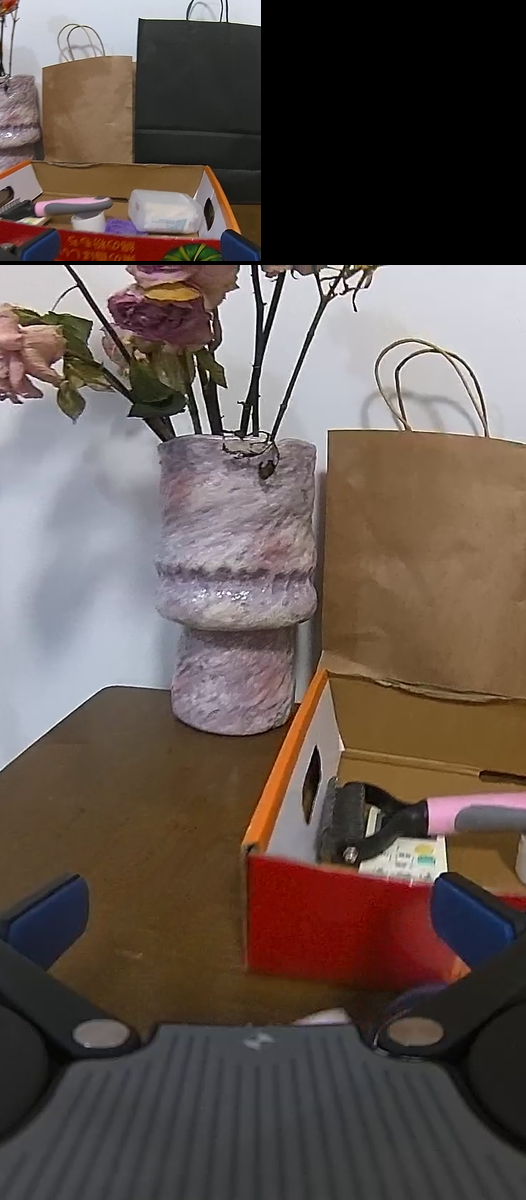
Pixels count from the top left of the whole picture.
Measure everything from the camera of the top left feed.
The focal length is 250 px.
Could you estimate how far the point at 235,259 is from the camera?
0.096 metres

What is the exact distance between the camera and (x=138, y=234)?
0.285m

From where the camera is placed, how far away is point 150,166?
16.23 inches

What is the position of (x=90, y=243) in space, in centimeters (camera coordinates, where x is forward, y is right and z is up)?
(19.4, -3.5, -9.6)

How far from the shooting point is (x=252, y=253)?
0.273 ft

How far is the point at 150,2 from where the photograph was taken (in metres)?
0.504

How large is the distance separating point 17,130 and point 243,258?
1.565ft

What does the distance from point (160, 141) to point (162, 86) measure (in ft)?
0.310

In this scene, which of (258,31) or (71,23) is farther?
(71,23)

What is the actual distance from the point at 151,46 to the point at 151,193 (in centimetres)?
25.1

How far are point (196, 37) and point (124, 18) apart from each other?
7.60 inches

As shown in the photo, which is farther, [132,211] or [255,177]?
[255,177]

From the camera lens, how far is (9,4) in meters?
0.317

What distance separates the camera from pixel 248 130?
394 mm

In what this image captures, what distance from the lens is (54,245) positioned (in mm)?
110

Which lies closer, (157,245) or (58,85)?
(157,245)

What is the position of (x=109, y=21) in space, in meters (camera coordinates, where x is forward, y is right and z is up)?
(0.524, -0.048, 0.250)
